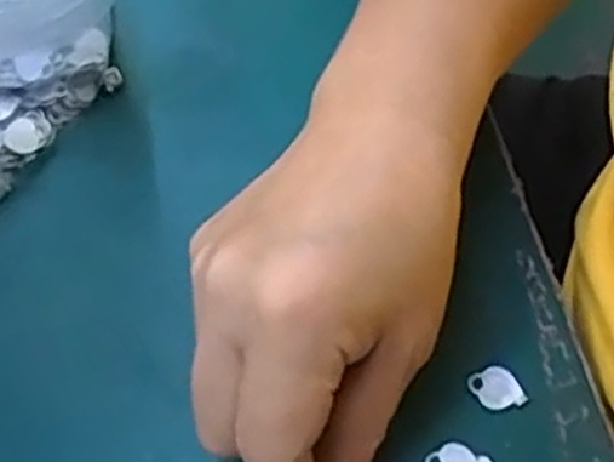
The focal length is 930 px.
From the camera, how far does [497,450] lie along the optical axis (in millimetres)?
298

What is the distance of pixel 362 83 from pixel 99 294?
12.3cm

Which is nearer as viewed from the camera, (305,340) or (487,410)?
(305,340)

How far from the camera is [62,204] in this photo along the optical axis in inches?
13.77

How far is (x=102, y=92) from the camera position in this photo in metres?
0.369

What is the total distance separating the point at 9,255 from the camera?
34.1 cm

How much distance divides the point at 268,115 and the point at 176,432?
128 mm

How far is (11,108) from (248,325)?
158 mm

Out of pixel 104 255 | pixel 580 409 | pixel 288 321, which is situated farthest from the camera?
pixel 104 255

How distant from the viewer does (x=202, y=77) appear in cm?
37.8

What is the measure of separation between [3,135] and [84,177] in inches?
1.32

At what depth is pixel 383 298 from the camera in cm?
25.2

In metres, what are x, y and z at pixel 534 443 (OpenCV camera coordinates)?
(0.071, 0.065, 0.299)

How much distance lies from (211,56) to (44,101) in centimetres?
7.0

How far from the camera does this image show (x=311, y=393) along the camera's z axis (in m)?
0.246

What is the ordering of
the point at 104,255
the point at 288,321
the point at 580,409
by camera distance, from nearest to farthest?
the point at 288,321, the point at 580,409, the point at 104,255

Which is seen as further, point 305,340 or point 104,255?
point 104,255

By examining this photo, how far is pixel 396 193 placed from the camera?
0.259 m

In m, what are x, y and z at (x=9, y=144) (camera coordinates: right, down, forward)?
(-0.112, -0.033, 0.349)

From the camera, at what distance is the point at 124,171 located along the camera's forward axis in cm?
35.8

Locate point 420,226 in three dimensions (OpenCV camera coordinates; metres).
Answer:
(0.032, -0.002, 0.261)

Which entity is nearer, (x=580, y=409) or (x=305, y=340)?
(x=305, y=340)

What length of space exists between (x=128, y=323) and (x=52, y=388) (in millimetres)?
32
